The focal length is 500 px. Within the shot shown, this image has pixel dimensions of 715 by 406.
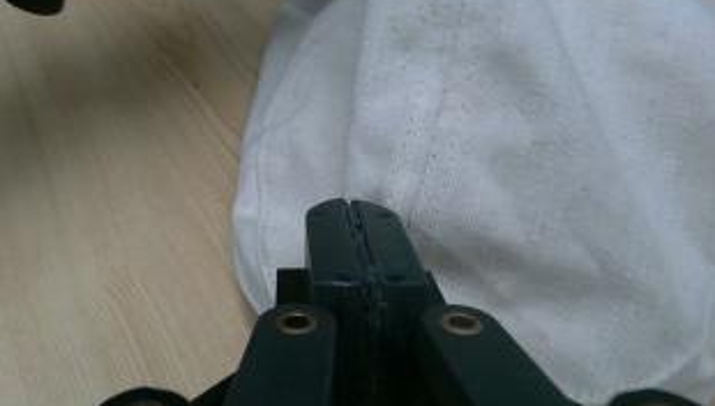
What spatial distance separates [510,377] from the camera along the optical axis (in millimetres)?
61

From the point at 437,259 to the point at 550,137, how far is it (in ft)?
0.127

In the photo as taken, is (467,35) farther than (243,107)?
No

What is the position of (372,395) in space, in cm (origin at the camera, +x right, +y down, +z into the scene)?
(0.2, 3.0, 7.9)

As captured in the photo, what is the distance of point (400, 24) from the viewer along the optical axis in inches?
4.93

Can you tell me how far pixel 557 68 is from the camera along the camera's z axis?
0.119 m

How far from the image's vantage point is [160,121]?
0.213m

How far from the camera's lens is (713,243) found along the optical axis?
139 millimetres

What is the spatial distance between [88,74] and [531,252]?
8.55 inches

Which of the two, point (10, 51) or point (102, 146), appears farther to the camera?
point (10, 51)

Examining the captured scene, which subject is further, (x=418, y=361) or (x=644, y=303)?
(x=644, y=303)

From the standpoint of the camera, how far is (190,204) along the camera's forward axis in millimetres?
185

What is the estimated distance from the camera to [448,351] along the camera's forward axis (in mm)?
65

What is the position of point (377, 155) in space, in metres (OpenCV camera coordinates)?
(0.004, -0.012, 0.126)

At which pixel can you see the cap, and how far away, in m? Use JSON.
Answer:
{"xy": [566, 130], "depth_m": 0.119}

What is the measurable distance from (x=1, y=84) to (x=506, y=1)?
24.1 cm

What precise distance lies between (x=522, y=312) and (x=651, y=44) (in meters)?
0.093

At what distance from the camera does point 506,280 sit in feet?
0.423
